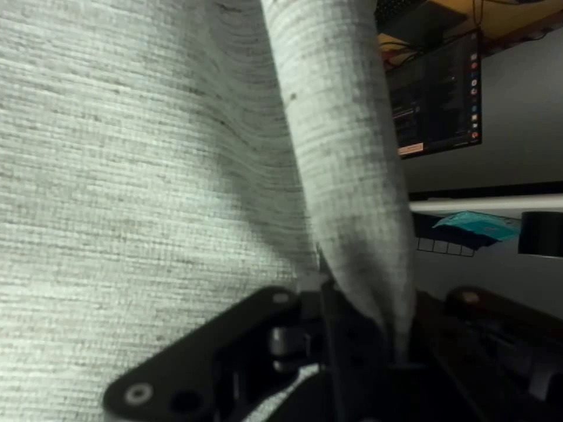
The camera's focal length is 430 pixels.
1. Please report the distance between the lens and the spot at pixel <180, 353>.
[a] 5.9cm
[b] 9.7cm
[b]
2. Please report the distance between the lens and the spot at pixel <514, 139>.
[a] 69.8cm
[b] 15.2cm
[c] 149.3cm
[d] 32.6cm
[c]
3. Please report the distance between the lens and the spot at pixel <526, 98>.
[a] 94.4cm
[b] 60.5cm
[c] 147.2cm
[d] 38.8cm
[c]
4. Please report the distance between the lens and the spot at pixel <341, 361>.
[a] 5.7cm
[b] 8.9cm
[b]
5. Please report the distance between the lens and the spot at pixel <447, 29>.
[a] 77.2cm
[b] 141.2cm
[b]
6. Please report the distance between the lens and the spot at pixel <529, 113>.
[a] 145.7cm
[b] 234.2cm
[a]
